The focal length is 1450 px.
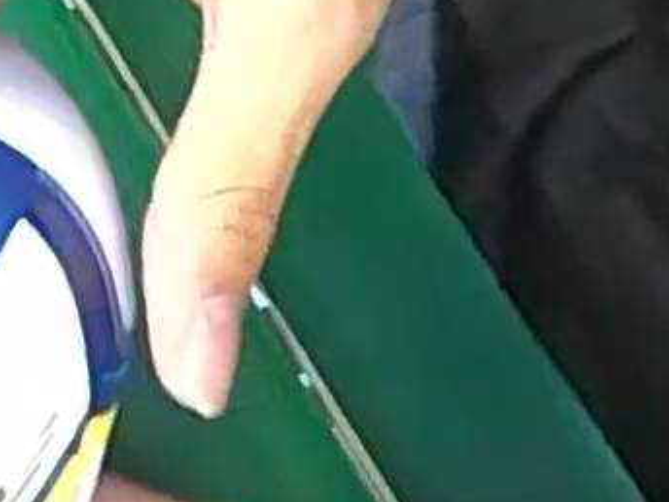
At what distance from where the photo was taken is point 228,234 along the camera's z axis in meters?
0.213

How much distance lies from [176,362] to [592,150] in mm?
208

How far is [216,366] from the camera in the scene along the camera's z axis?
214 millimetres

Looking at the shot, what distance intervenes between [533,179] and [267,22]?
201 mm

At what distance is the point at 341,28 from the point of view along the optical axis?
21.5 cm

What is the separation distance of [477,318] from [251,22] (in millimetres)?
166

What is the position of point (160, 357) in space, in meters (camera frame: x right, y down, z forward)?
(-0.026, 0.016, 0.214)

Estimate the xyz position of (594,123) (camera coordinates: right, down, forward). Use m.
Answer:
(0.066, -0.033, 0.397)

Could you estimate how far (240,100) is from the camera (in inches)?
8.40

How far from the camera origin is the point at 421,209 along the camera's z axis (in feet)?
1.194

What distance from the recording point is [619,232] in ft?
1.274

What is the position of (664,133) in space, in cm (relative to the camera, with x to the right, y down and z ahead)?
(8.1, -3.0, 38.7)

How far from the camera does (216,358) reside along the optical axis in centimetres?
21.4

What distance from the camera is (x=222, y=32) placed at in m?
0.214

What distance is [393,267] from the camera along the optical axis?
14.29 inches

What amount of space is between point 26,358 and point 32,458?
14 millimetres
